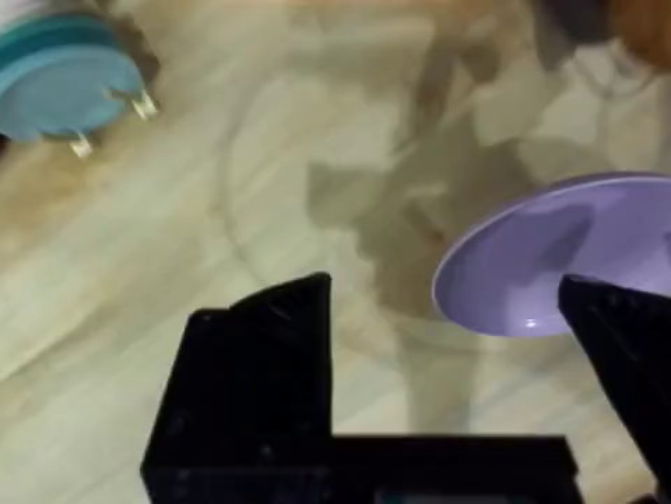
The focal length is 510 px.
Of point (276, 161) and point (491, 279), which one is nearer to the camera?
point (491, 279)

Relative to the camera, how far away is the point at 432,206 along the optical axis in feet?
1.497

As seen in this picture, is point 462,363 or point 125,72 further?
point 462,363

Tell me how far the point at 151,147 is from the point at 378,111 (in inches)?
8.12

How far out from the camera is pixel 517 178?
1.468 feet

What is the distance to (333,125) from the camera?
44.8 centimetres

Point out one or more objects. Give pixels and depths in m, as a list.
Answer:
- plate [580, 252]: 0.340 m

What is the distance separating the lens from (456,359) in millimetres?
480

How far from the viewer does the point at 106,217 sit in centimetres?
47.5

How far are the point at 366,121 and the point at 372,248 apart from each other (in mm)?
113

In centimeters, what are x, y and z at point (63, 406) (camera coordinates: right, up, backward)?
(-27.5, -15.6, -51.1)

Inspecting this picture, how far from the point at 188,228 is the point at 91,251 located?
9.7cm

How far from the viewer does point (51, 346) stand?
0.501m

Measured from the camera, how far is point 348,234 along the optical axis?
0.465 meters

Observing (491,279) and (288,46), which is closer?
(491,279)

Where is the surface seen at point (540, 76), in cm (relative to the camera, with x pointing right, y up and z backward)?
(17.2, 14.7, -43.1)

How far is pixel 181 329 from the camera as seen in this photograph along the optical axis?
1.610 ft

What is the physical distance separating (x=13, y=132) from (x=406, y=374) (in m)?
0.391
